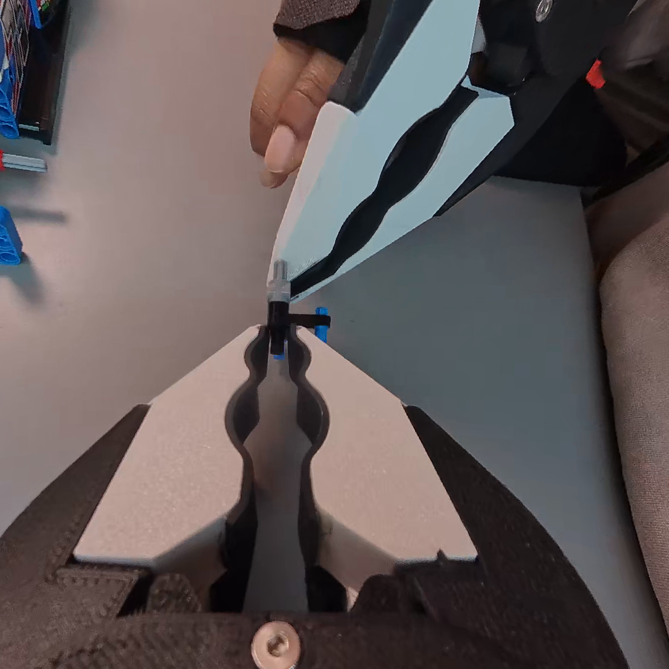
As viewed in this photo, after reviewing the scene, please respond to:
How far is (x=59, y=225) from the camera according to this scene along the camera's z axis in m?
0.158

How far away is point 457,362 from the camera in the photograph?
21.0cm

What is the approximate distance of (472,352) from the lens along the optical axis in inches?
8.55

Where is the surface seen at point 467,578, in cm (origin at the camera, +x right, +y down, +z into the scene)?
(1.9, 3.7, 6.2)

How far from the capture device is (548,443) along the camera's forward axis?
0.209 meters

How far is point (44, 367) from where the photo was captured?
0.430 feet

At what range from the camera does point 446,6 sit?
0.395 feet

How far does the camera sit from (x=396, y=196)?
154mm

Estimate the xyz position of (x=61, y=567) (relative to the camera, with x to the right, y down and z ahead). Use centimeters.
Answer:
(-4.2, 3.6, 5.4)

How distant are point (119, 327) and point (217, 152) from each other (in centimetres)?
11.0

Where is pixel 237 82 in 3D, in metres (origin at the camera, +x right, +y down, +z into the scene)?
(-0.058, -0.142, 0.240)

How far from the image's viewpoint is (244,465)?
0.077m

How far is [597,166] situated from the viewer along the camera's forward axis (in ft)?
1.068
